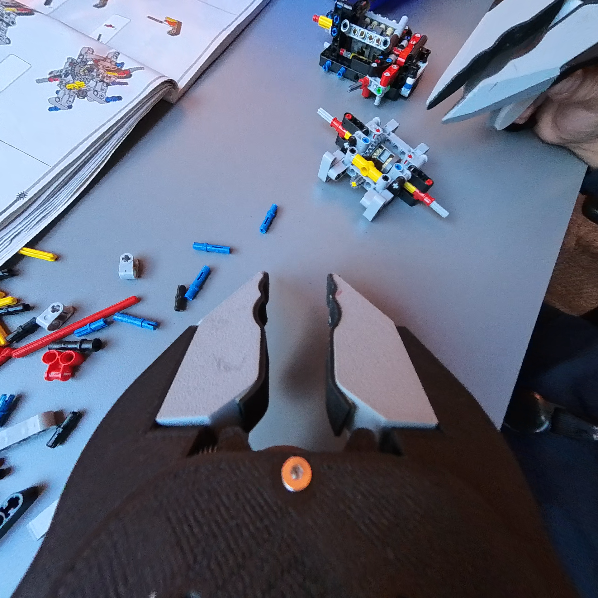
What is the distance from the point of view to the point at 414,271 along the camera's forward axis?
0.19m

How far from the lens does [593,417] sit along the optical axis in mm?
167

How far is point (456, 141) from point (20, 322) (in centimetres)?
36.6

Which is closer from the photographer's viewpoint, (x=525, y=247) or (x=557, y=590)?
(x=557, y=590)

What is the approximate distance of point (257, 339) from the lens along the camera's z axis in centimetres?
8.7

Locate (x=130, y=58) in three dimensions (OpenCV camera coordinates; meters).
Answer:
(-0.137, -0.195, 0.203)

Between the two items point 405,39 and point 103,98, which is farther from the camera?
point 405,39

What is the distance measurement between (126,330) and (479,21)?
54.5 centimetres

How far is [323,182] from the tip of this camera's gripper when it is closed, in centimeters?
9.8

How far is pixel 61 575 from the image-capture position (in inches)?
1.52

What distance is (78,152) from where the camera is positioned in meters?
0.17

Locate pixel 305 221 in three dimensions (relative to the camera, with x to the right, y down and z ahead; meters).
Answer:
(0.005, -0.059, 0.190)

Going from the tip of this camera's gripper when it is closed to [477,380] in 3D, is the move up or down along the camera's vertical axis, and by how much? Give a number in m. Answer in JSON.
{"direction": "down", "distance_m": 0.068}

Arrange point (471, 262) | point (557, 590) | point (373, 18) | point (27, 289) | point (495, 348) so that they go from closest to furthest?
point (557, 590) < point (27, 289) < point (495, 348) < point (471, 262) < point (373, 18)

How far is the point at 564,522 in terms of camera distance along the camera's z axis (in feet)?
0.53

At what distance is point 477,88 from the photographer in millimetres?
167

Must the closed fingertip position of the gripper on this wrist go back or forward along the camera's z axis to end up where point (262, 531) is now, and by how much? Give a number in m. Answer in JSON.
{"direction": "back", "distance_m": 0.110}

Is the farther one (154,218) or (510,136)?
(510,136)

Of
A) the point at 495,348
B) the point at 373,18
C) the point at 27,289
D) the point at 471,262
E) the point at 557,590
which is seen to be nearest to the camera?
the point at 557,590

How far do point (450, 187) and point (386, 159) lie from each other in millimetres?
70

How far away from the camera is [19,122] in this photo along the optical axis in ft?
0.57

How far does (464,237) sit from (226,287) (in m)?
0.19

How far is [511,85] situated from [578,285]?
141.0cm

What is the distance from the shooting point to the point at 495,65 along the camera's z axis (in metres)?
0.19

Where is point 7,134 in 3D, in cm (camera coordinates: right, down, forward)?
(-19.8, -11.1, 17.0)

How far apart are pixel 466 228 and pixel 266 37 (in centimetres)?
27.9

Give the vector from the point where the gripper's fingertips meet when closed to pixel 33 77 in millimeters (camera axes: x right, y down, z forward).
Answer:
(-192, -146, 30)
